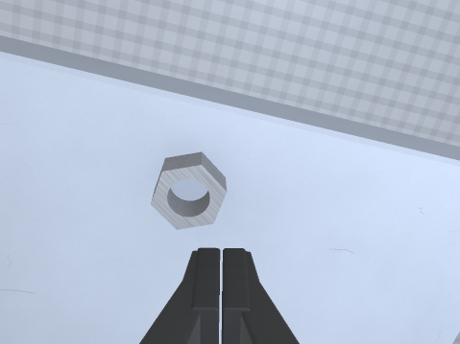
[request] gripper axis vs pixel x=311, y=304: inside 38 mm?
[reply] No.
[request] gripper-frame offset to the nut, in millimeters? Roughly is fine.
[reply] Left 13 mm; up 16 mm; forward 22 mm.
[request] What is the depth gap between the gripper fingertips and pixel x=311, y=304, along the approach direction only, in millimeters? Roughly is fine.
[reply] About 34 mm.
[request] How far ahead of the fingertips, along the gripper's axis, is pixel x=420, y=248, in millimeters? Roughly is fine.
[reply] About 35 mm.
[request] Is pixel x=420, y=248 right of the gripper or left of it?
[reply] Right.
